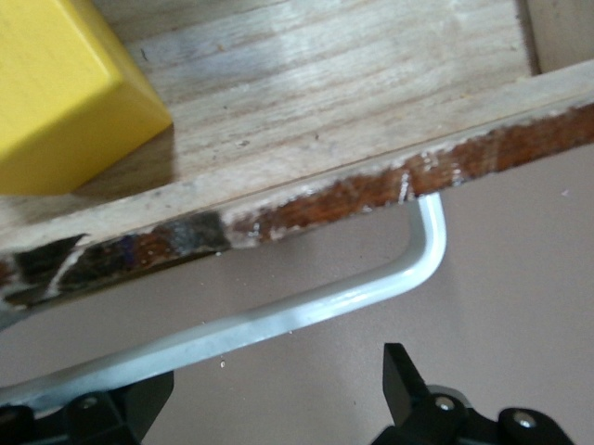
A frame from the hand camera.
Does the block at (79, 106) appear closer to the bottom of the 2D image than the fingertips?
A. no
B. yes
A.

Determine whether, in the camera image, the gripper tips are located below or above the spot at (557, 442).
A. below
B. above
B.

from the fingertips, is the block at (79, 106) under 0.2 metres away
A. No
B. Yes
B.

